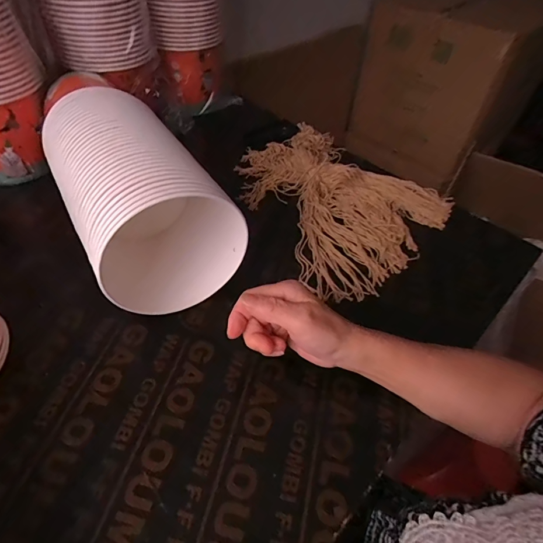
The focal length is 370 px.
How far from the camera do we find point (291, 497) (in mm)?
326

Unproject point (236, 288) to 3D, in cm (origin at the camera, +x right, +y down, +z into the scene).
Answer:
(-4.5, 2.1, 46.9)

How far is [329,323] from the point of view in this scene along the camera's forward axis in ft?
1.09

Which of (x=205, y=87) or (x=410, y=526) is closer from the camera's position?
(x=410, y=526)

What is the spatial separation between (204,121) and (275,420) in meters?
0.63

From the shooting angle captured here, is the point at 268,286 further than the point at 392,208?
No

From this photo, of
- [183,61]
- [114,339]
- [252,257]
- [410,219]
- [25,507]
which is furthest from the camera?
[183,61]

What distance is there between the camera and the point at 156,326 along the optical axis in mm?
434

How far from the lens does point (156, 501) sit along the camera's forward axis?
0.32 metres

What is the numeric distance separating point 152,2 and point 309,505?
0.77 metres

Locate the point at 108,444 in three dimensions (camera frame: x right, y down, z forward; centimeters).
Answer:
(-15.3, 16.2, 34.5)

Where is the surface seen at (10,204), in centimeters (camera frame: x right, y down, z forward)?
(-43.3, -11.2, 60.8)

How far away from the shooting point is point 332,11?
3.431 ft

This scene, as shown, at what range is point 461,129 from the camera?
110.3cm

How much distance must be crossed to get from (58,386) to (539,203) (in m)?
1.24

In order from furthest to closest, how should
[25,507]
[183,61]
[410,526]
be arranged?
[183,61]
[25,507]
[410,526]

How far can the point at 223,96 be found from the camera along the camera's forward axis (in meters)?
0.85

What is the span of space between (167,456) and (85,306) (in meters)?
0.22

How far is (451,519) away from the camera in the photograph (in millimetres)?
263

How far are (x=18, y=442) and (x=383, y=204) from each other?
559 mm

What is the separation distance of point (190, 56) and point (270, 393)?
2.073 ft

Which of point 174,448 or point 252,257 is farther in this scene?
point 252,257

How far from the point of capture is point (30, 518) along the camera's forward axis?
303 mm
